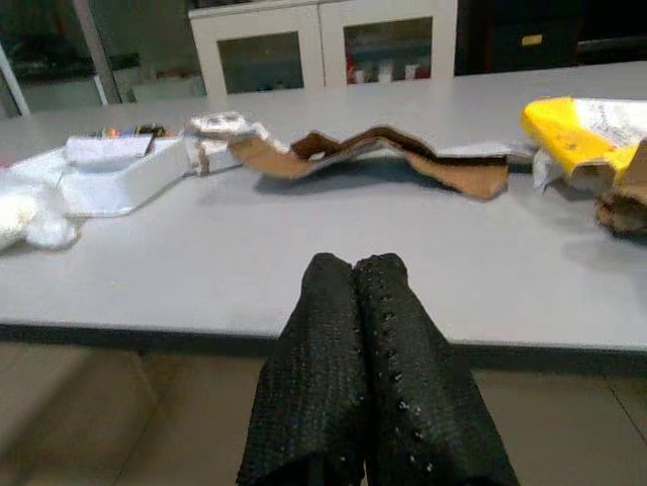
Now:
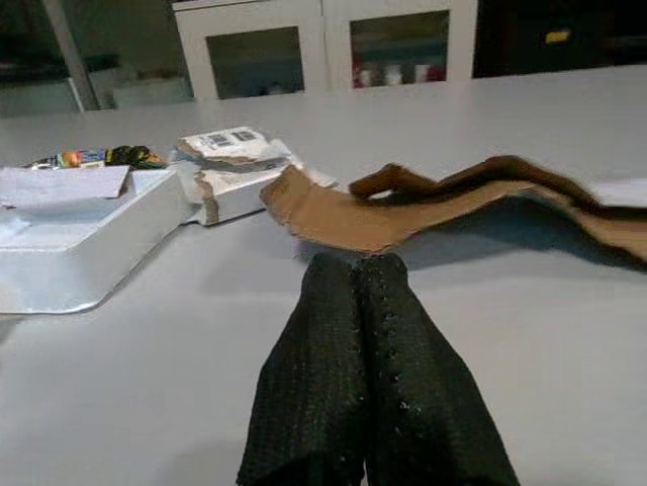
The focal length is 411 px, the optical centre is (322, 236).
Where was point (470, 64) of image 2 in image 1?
[452, 64]
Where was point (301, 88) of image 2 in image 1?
[302, 85]
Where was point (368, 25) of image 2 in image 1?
[361, 30]
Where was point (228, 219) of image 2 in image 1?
[216, 170]
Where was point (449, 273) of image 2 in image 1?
[341, 196]
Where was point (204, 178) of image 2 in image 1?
[200, 145]
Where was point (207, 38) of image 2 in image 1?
[218, 42]
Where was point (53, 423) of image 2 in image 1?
[112, 254]
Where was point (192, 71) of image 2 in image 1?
[205, 71]
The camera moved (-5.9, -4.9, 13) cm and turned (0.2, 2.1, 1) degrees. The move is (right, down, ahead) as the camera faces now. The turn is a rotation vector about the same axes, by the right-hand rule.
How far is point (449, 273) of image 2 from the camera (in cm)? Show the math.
Match in image 1: (341, 196)
Lens distortion: small
Without the rotation = (341, 196) rotated by (-0.2, -2.1, -1) degrees = (325, 197)
Disparity in x = 325 - 449 = -124 px
Pixels from centre = 325 - 322 = 3 px
Depth = (focal length * move right - pixels from centre * move ahead) / disparity = (411 * (-5.9) - 3 * 13) / (-124) = (-2424.9 - 39) / (-124) = -2463.9 / (-124) = 19.9 cm
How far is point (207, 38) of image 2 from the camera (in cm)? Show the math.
Match in image 1: (218, 42)
Lens distortion: small
Without the rotation = (218, 42) rotated by (-0.2, -2.1, -1) degrees = (199, 44)
Disparity in x = 199 - 207 = -8 px, too small to triangulate
Estimated depth ~ 100.8 cm
